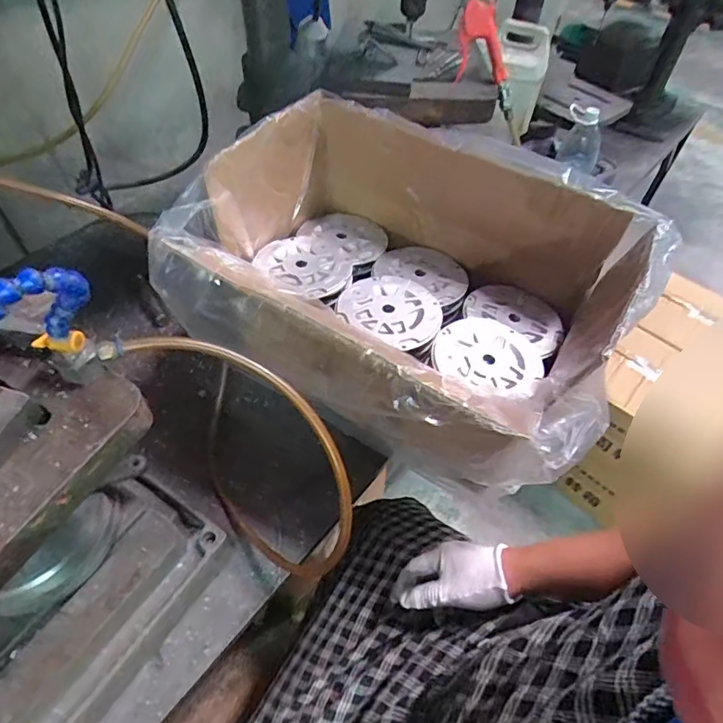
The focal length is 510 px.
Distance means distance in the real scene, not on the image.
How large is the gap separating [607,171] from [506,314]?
103.8 cm

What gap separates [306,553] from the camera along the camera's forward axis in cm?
65.5

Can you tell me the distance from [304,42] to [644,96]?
3.624 ft

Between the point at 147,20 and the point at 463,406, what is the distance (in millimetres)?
1033

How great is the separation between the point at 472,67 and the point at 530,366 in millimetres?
530

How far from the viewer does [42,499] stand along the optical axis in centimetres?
37.2

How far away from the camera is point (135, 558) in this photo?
0.579m

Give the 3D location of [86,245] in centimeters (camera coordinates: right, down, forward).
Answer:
(-53.6, -22.7, 100.1)

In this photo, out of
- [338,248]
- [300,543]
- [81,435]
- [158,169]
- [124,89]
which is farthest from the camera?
[158,169]

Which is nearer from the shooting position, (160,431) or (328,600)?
(328,600)

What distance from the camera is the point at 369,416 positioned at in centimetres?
50.3

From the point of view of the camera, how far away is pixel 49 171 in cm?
104.9

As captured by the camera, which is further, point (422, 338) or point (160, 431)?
point (160, 431)

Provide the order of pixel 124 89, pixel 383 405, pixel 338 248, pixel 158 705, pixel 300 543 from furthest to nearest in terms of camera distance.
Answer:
pixel 124 89, pixel 338 248, pixel 300 543, pixel 158 705, pixel 383 405

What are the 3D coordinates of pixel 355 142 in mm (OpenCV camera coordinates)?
(-9, -307, 719)

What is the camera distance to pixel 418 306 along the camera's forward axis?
68.2 cm

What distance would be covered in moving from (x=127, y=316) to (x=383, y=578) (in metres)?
0.604

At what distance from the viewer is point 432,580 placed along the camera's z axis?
0.547 meters

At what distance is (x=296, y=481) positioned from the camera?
0.743 m

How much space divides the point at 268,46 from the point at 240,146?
1.056 feet

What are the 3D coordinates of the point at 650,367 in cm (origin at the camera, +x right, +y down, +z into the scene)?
(61.1, 1.3, 108.3)

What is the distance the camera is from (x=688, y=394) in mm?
1077

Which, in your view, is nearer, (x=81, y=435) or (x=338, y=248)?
(x=81, y=435)
